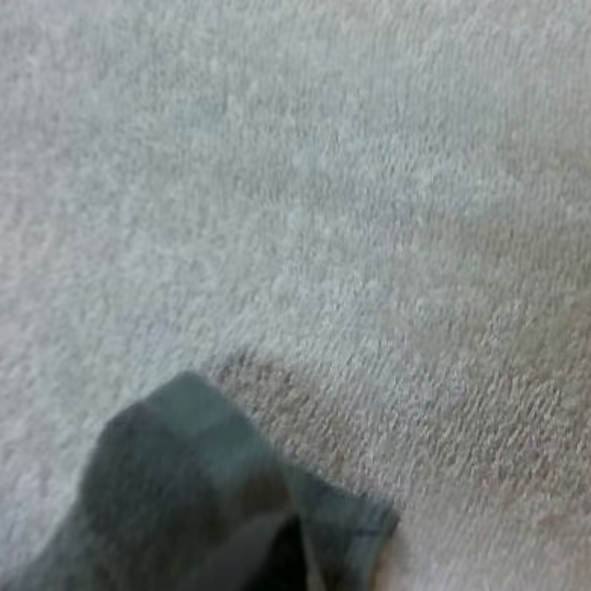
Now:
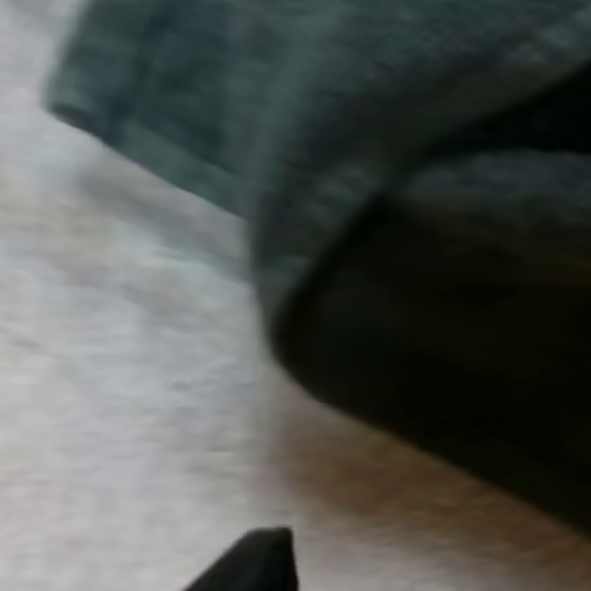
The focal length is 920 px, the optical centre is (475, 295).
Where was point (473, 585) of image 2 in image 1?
out of view
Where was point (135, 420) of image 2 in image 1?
out of view
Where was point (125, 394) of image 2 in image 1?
out of view
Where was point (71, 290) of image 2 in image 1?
out of view
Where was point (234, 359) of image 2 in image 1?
out of view
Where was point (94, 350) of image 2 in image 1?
out of view
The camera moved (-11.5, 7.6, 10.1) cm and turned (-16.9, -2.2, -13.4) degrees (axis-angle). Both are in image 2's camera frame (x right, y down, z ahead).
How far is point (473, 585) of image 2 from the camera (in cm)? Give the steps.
Same point in image 1: out of view, so can't triangulate
Depth by eye ≈ 23.3 cm
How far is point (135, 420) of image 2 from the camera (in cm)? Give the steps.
Same point in image 1: out of view, so can't triangulate
Depth by eye ≈ 23.2 cm
